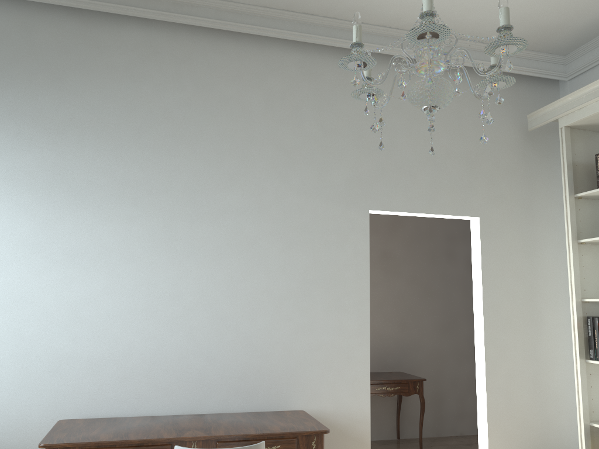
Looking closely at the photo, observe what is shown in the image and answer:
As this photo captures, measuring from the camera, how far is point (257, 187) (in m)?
3.52

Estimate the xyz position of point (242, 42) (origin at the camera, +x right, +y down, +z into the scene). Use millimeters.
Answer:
(-401, -1276, 3645)

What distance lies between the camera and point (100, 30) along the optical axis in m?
3.40

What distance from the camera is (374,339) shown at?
5298 millimetres

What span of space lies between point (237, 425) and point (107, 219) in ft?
4.85

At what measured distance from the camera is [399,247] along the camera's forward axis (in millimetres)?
5522

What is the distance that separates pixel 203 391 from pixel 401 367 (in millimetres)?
2695

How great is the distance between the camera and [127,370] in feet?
10.3

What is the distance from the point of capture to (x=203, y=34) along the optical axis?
11.7 ft

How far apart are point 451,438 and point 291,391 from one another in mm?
2692

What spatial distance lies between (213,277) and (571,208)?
8.34 ft

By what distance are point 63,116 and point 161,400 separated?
1.87 m

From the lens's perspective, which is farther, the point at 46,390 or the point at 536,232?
the point at 536,232

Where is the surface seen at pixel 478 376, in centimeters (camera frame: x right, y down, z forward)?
(133, 113, 385)

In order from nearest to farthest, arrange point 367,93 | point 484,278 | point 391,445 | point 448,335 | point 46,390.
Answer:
point 367,93, point 46,390, point 484,278, point 391,445, point 448,335

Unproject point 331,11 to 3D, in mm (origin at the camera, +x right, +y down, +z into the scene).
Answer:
(225, -1479, 3597)

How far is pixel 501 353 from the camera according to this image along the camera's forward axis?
3.83 m

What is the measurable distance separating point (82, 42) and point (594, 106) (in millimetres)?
3415

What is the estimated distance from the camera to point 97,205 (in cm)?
324

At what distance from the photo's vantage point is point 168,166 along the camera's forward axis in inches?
133

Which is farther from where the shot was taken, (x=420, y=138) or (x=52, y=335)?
(x=420, y=138)

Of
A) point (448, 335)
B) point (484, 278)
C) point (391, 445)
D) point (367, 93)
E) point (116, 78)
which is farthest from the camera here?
point (448, 335)

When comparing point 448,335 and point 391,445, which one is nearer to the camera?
point 391,445
